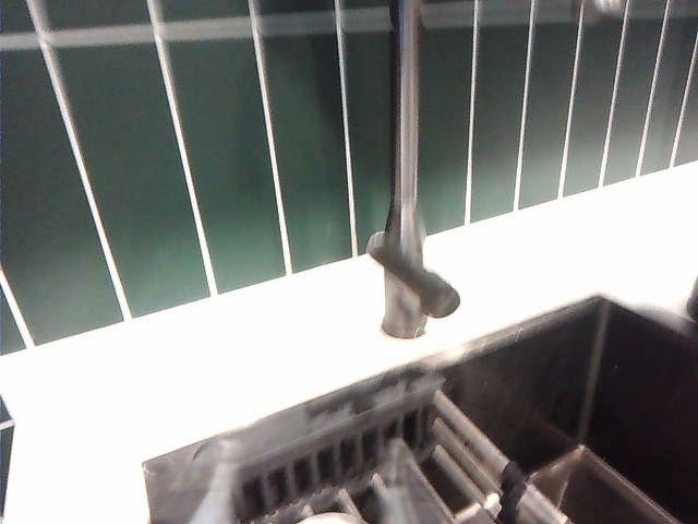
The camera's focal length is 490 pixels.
The direct distance between the faucet near [406, 218] and the surface at [212, 63] works out to 8.2 inches.
The camera sees the faucet near [406, 218] at a depth of 17.7 inches.
Relative to the camera, the surface at [212, 63] sits at a depth of 16.1 inches.
The distance between the lens and the surface at [189, 314] is 18.6 inches.
Between the surface at [532, 359] and the surface at [179, 415], the one that lies farther from the camera is the surface at [532, 359].
A straight line from the surface at [264, 405] to the surface at [44, 272] would be 8.3 inches long.
Between the surface at [486, 456] and the surface at [532, 359], the distance is 6.6 inches.
The surface at [44, 272] is at a depth of 16.0 inches.
